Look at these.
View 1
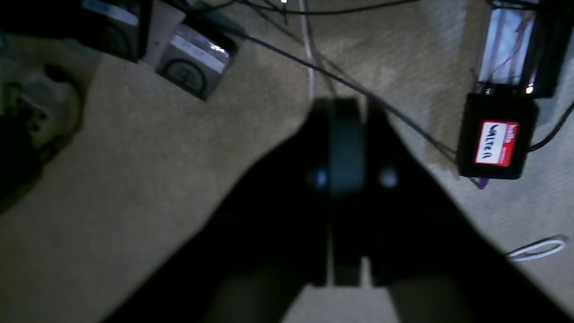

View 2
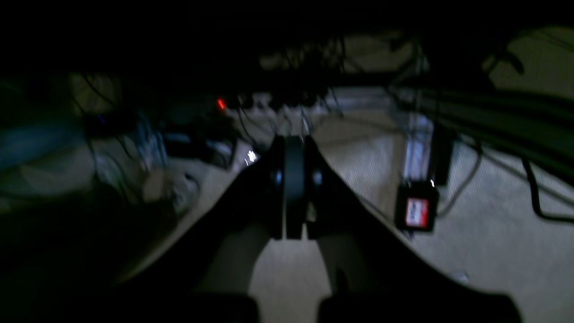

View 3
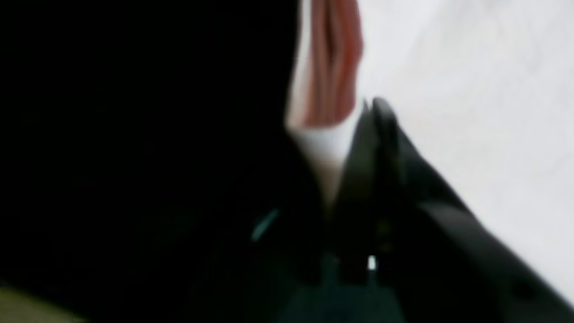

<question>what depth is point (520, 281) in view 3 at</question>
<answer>From where the picture was taken, point (520, 281) in view 3 is about 6.1 cm away.</answer>
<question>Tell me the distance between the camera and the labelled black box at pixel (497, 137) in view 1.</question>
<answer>The labelled black box at pixel (497, 137) in view 1 is at a depth of 54.7 cm.</answer>
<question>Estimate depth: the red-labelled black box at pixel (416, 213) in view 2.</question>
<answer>Relative to the camera, the red-labelled black box at pixel (416, 213) in view 2 sits at a depth of 55.7 cm.</answer>
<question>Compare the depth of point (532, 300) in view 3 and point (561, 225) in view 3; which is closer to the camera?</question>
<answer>Measured from the camera, the closer of point (532, 300) in view 3 and point (561, 225) in view 3 is point (532, 300) in view 3.</answer>
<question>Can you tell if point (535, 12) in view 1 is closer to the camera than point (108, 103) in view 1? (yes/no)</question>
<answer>Yes</answer>
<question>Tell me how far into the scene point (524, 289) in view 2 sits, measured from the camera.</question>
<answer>Point (524, 289) in view 2 appears at a camera distance of 61.9 cm.</answer>
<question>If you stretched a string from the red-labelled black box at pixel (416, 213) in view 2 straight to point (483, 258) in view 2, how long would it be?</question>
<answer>distance from the red-labelled black box at pixel (416, 213) in view 2 to point (483, 258) in view 2 is roughly 24.6 cm</answer>
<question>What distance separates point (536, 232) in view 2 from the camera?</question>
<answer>The photo places point (536, 232) in view 2 at a depth of 56.9 cm.</answer>
